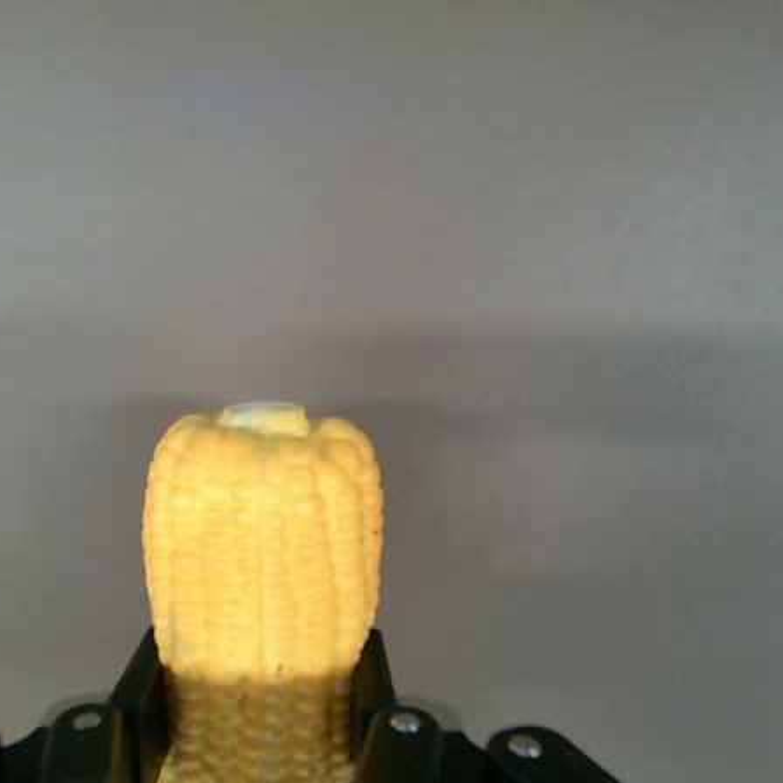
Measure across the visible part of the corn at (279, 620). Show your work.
Real span ≈ 4.5 cm
Opposite edges: (152, 620), (373, 620)
Span in the image = 373 - 152 = 221 px
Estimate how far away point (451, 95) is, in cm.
18.8
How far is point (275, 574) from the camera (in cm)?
12.8
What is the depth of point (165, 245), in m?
0.20
